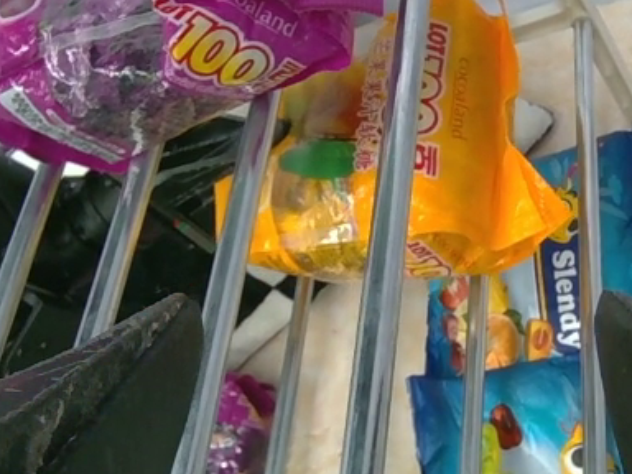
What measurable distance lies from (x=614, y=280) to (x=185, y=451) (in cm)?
32.7

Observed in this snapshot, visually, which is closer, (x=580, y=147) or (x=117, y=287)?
(x=117, y=287)

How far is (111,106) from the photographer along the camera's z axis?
237mm

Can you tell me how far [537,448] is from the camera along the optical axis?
0.420m

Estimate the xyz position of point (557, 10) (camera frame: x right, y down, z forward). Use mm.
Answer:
(135, -127, 381)

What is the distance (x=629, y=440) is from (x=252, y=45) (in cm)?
14.9

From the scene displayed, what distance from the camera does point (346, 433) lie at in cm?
16.2

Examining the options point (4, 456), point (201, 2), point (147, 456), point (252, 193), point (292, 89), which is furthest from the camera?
point (292, 89)

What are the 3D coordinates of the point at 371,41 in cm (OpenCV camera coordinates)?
(2.8, -9.8, 35.4)

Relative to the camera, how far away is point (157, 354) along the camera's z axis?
127 millimetres

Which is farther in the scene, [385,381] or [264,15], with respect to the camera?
[264,15]

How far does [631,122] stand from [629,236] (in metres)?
0.081

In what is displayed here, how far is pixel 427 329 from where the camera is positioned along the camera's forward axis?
540mm

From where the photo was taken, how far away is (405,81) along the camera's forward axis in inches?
7.89

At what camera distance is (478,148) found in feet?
0.972

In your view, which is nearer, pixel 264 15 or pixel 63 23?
pixel 264 15

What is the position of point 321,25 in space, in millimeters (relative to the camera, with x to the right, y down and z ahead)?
(2, -62, 209)

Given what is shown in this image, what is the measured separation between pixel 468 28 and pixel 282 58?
136mm

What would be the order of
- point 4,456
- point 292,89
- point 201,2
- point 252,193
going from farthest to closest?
point 292,89 > point 252,193 > point 201,2 > point 4,456

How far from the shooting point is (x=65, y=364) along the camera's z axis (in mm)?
108

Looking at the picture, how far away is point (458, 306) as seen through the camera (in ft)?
1.678

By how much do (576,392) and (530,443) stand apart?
0.138 ft

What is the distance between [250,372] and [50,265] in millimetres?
268
